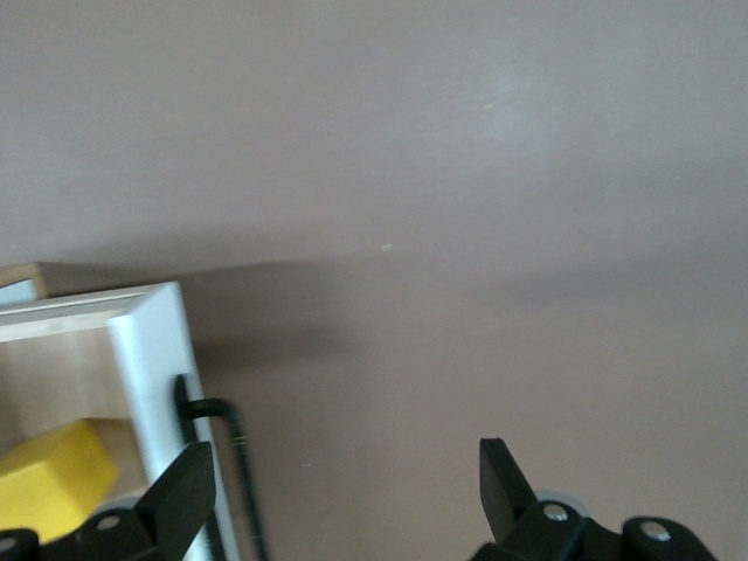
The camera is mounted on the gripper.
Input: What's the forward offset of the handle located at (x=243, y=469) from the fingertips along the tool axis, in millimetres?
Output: Roughly 129 millimetres.
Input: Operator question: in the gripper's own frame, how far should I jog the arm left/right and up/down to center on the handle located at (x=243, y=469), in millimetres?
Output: Go 77 millimetres left and 81 millimetres down.
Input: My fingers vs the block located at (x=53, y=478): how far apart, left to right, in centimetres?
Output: Something like 18.3 centimetres left.
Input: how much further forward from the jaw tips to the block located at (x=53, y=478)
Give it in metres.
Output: About 0.101 metres along the axis.
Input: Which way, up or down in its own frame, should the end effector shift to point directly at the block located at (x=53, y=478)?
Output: It's down.
